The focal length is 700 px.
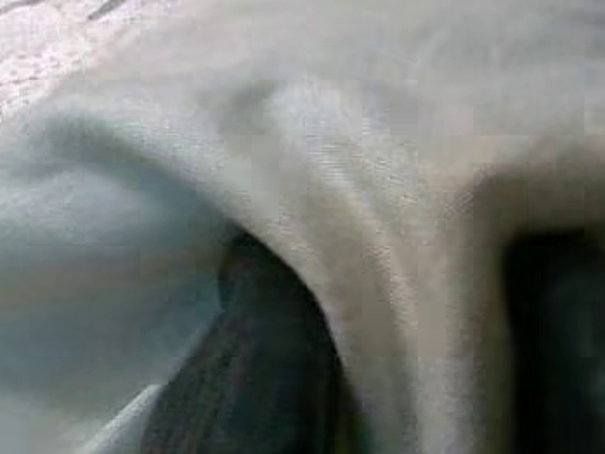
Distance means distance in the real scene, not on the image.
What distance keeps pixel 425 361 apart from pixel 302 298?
13mm

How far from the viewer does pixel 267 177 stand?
0.077 m

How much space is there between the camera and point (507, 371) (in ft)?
0.217

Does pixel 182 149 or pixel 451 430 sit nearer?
pixel 451 430

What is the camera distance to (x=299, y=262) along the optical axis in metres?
0.069

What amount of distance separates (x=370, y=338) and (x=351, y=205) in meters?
0.015

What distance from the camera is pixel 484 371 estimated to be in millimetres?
65

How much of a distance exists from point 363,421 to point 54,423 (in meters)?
0.060

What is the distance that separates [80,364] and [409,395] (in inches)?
2.35

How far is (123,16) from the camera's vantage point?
71.0cm

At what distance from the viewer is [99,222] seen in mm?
100

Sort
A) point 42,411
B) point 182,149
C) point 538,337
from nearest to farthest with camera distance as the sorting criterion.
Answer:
1. point 538,337
2. point 182,149
3. point 42,411

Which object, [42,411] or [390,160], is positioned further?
[42,411]

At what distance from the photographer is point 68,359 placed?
0.109 meters

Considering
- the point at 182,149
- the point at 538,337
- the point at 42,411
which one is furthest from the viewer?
the point at 42,411

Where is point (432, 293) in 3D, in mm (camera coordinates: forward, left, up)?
(67, -12, -6)

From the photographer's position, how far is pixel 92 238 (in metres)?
0.101

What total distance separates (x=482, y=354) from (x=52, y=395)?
71 millimetres

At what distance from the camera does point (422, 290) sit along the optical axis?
0.068 meters

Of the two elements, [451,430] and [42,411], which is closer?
[451,430]

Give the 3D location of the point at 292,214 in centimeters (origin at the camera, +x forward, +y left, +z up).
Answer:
(7.2, 0.1, 0.1)

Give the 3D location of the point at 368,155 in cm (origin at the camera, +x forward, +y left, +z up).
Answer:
(7.7, -0.7, 0.8)

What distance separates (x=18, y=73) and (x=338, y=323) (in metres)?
0.600
